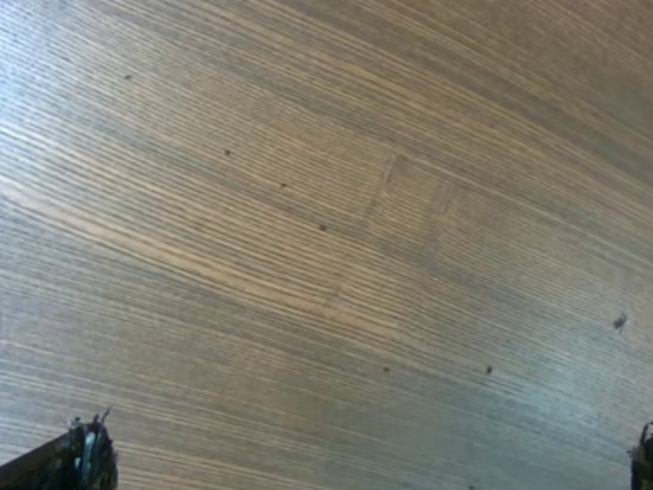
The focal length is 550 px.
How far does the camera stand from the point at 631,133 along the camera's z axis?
1.019 ft

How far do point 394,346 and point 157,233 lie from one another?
0.135 m

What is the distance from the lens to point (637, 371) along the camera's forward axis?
12.91 inches

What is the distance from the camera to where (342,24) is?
276 mm

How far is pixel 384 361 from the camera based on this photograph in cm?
29.7

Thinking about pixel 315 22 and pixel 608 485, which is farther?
pixel 608 485

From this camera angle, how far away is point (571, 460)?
0.326m

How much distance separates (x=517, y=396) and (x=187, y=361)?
189 millimetres

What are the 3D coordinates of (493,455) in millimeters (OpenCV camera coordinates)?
(101, 127, 315)

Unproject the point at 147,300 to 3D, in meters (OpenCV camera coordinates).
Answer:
(-0.086, 0.027, 0.273)

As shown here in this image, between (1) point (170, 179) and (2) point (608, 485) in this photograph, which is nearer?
(1) point (170, 179)

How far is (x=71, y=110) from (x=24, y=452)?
162 millimetres

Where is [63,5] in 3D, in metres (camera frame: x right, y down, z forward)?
(-0.114, -0.105, 0.255)

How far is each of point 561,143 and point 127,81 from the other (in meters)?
0.229

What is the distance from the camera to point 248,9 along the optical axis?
26.8 centimetres

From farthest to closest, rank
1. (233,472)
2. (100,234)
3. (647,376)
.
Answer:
1. (647,376)
2. (233,472)
3. (100,234)

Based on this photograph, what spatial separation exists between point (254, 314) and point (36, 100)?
0.451 ft

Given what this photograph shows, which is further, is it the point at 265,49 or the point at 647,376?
the point at 647,376

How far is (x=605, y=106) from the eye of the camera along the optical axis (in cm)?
30.6

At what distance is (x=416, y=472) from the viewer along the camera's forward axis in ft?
1.008

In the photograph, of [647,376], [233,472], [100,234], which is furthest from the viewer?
[647,376]

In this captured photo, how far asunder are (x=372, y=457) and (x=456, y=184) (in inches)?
6.27

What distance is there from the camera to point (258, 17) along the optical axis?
0.269 meters
